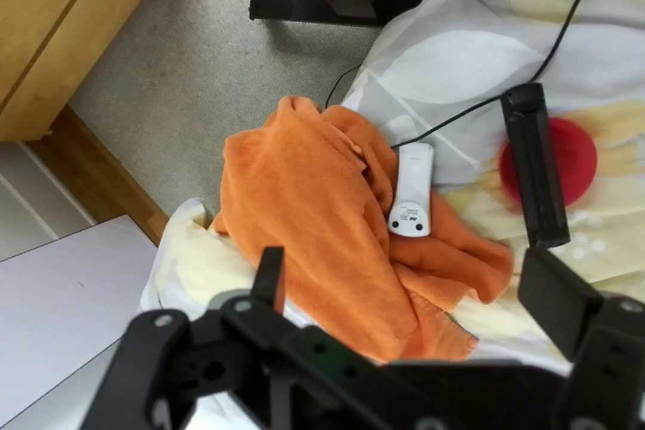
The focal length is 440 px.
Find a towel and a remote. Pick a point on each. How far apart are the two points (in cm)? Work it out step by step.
Towel: pixel (315, 203), depth: about 59.7 cm
Remote: pixel (412, 186), depth: about 61.2 cm
Offset in the image plane: about 13.8 cm
Depth offset = 61.2 - 59.7 = 1.5 cm
Straight-line distance = sqrt(offset in the image plane^2 + depth offset^2) = sqrt(13.8^2 + 1.5^2) = 13.9 cm
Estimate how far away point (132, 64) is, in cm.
145.9
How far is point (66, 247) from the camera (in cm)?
132.6
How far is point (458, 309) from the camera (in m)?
0.670
